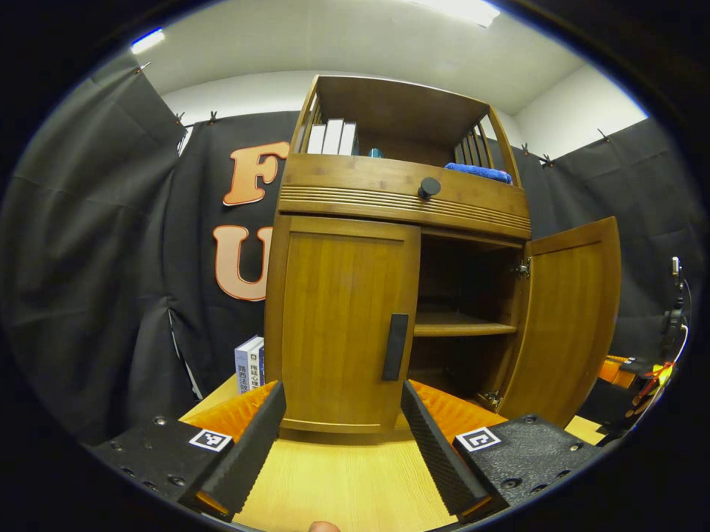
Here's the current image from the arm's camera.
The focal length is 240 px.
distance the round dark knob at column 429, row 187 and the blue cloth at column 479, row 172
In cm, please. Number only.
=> 20
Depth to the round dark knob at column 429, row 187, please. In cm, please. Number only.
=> 39
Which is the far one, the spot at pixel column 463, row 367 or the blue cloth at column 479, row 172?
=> spot at pixel column 463, row 367
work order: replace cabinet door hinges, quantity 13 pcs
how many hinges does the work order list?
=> 13 pcs
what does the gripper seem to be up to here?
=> it looks like it's opening or closing the doors of a wooden cabinet.
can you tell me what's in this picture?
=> a fisheye view of a brown wooden piece of furniture on a light wood surface, with black curtains behind it and two black gripper jaws in front.
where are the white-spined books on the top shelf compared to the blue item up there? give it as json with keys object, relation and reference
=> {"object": "white-spined books", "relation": "to the left of", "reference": "blue item"}
